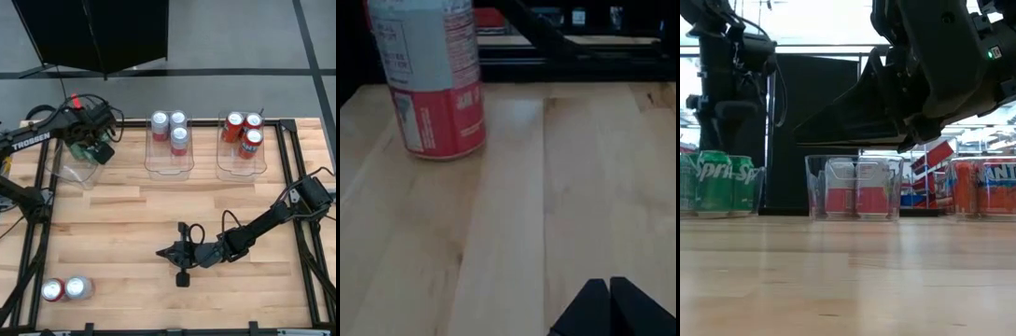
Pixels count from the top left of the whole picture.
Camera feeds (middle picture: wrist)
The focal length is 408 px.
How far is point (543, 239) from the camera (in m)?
0.247
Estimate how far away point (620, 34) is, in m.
0.550
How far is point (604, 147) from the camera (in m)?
0.335
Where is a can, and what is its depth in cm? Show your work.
Position in the image: (427, 74)
Opposite edges: (387, 82), (479, 70)
Size in the image = sqrt((479 - 387)**2 + (82 - 70)**2) = 93 px
Physical size ~ 6.3 cm
Depth = focal length * physical size / size in the image = 408 * 6.3 / 93 = 27.6 cm
